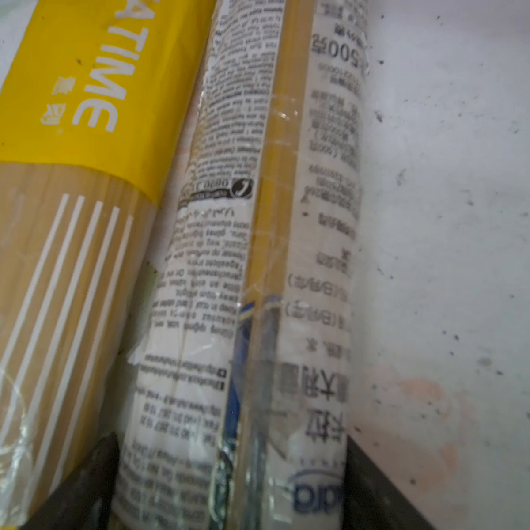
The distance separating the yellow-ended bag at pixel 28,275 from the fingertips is 8 cm.
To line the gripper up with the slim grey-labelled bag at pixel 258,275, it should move 1 cm right and 5 cm up.
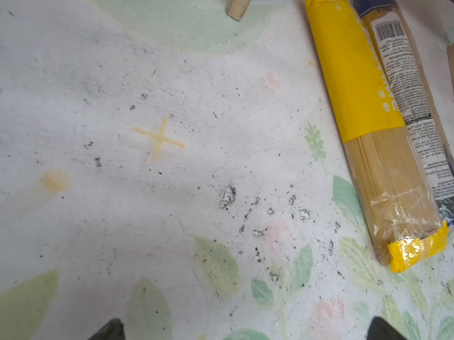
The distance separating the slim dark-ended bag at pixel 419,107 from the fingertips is 30 cm.
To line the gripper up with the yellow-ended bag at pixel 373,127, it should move 12 cm right and 4 cm up.
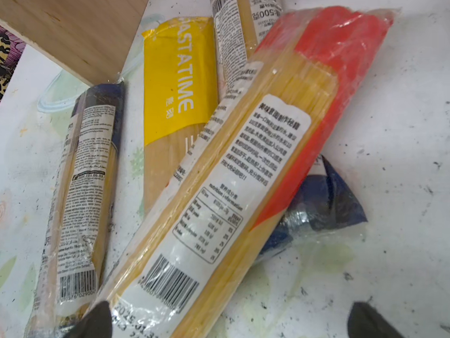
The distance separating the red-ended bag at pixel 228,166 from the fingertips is 8 cm.
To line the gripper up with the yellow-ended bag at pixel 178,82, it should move 5 cm left and 3 cm up.
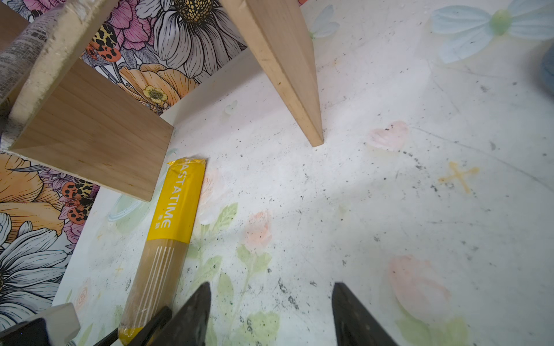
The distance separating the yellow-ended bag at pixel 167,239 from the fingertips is 24 cm.
